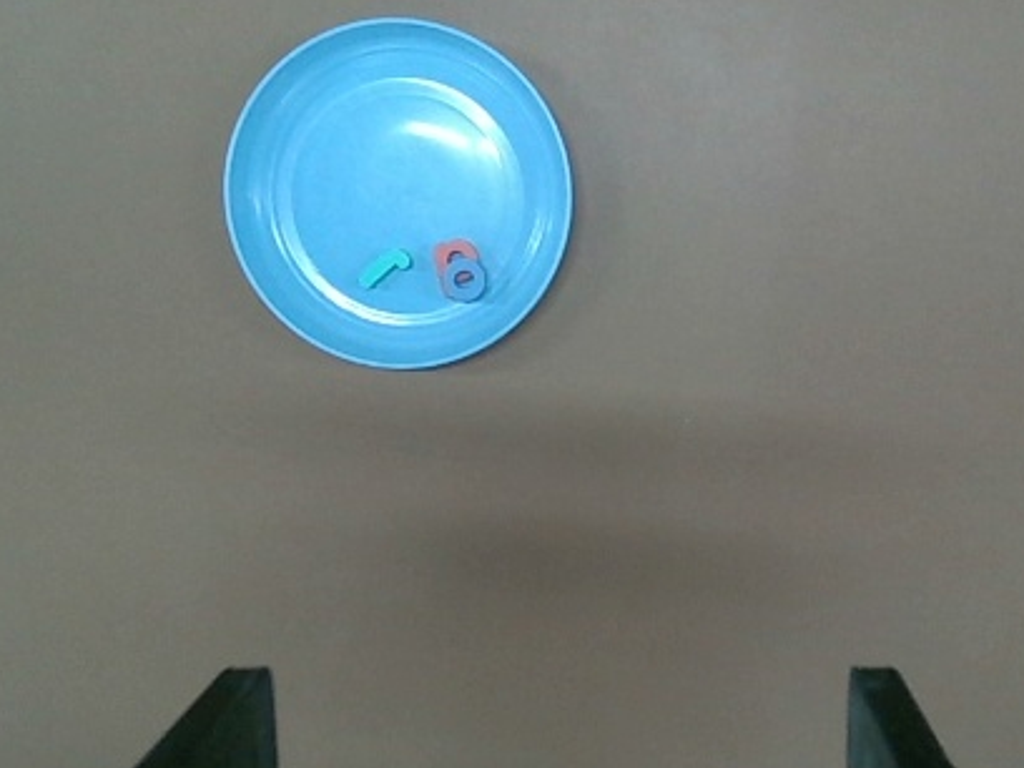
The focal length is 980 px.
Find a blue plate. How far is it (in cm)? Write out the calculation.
Pixel: (392, 144)
Endpoints: (399, 21), (399, 367)
Size in pixels = 367 - 21 = 346 px
Actual size ~ 19.8 cm
Depth = focal length * actual size / size in pixels = 980 * 19.8 / 346 = 56.1 cm
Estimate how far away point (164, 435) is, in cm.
59.6
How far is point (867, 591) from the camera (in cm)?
60.4
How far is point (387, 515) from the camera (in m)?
0.60
